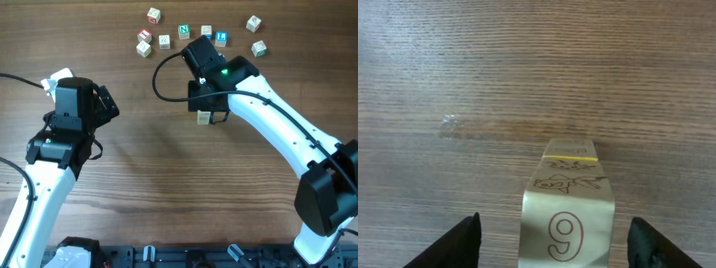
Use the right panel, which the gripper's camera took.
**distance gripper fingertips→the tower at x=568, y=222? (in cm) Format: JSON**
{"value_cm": 0.6}

